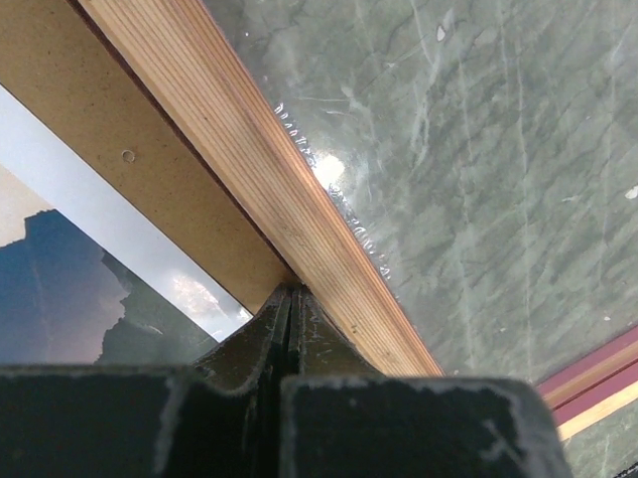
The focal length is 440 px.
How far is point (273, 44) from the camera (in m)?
0.114
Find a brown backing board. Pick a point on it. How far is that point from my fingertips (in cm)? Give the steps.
Where the fingertips would meet: pixel (294, 290), depth ≈ 14.9 cm
Brown backing board: pixel (23, 34), depth ≈ 9.9 cm
Ahead = object depth − fingertip depth = 9.9 − 14.9 = -5.0 cm
Right of the fingertips ≈ -6.1 cm
Down from the fingertips ≈ -6.5 cm
Distance = √(ahead² + right² + down²) = √((-5.0)² + (-6.1)² + (-6.5)²) = 10.2 cm
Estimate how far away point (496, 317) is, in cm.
18.8
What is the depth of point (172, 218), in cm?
12.9
